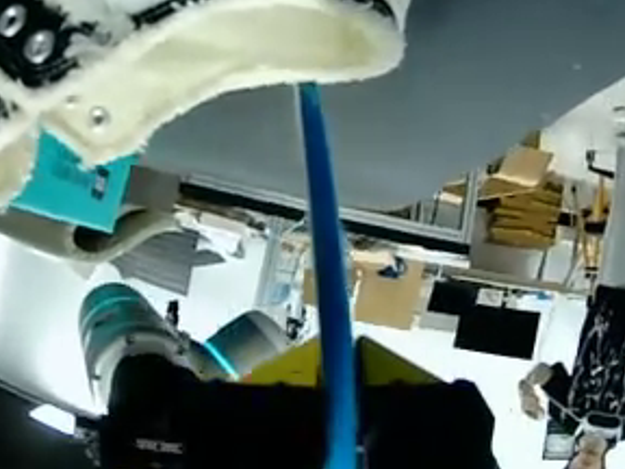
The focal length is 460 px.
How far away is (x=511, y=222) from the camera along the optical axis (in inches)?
108.40

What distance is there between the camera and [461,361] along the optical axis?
10.707 feet

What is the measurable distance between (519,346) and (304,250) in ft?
6.534

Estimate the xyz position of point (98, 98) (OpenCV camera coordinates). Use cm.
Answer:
(-9.6, -5.7, 18.1)

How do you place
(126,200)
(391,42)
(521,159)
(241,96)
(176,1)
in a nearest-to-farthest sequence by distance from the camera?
1. (176,1)
2. (391,42)
3. (241,96)
4. (521,159)
5. (126,200)

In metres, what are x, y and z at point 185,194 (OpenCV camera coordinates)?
(-0.424, -0.126, 1.480)

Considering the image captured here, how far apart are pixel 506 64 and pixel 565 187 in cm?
296.4

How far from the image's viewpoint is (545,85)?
233mm

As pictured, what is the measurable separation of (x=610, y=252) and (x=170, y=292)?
2.871 metres

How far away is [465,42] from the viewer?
212 millimetres

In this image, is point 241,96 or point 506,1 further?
point 241,96

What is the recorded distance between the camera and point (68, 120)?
180 mm

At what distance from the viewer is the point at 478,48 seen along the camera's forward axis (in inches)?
8.45

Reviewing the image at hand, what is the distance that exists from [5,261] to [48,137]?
375.1 centimetres

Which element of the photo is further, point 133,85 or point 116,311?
point 116,311

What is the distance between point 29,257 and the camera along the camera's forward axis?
3345 millimetres

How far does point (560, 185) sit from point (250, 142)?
2750mm

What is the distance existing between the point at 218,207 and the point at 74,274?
97.61 inches

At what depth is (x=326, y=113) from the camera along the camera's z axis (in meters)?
0.367

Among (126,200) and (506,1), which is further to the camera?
(126,200)

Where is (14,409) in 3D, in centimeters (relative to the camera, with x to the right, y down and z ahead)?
(-271.6, 171.3, 331.6)

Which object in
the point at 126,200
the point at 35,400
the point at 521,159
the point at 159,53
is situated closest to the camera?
the point at 159,53

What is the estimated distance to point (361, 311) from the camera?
189.1 centimetres
